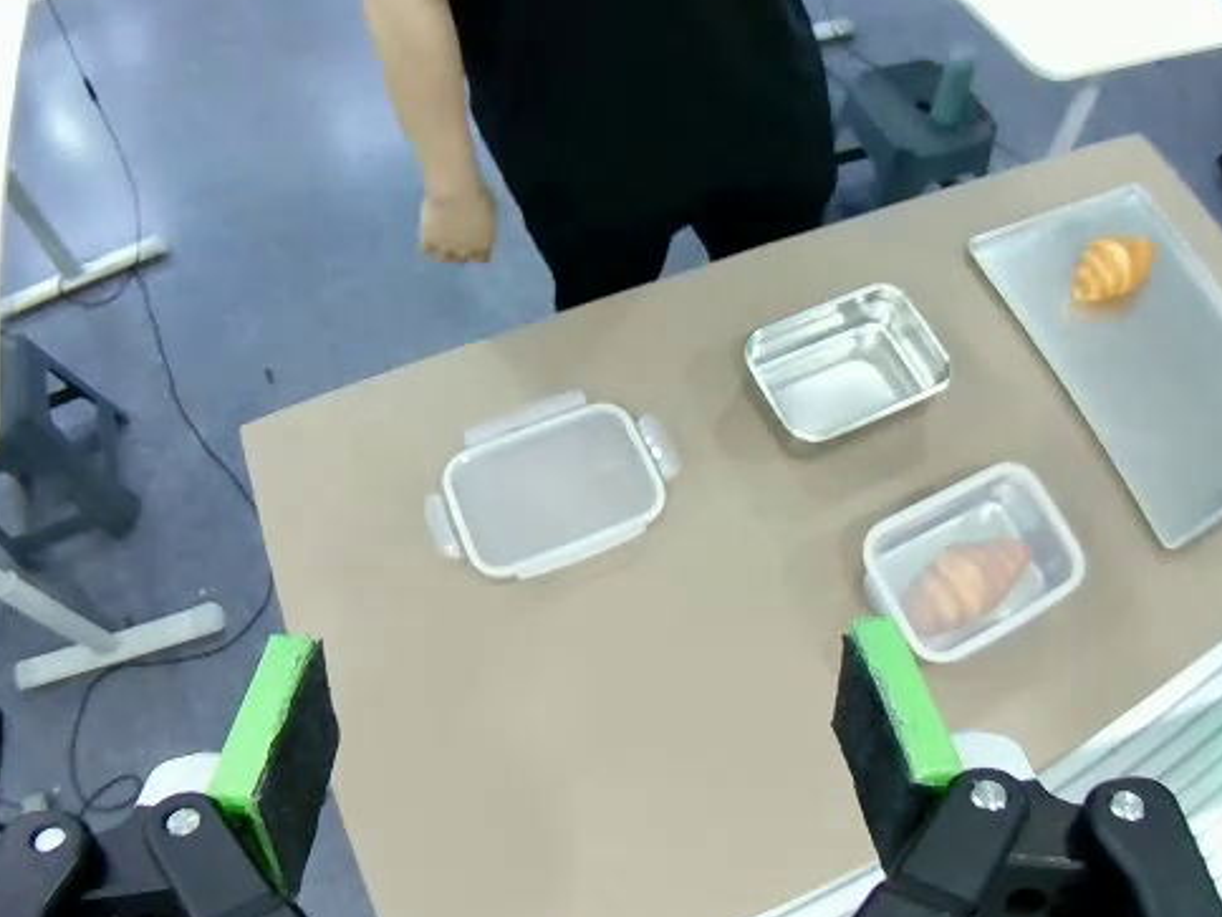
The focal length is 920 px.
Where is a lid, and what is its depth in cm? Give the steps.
Location: (549, 486)
Opposite edges: (453, 526), (659, 441)
Apparent size = √((659 − 453)² + (526 − 441)²) = 223 px
Actual size ≈ 20.4 cm
Depth = focal length × actual size / apparent size = 920 × 20.4 / 223 = 84.2 cm
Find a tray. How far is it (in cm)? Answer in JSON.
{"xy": [1187, 407], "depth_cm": 85.8}
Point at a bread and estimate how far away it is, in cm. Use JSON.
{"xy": [1117, 263], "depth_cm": 89.9}
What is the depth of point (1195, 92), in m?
2.408
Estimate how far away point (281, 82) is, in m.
2.447
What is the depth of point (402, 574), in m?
0.799
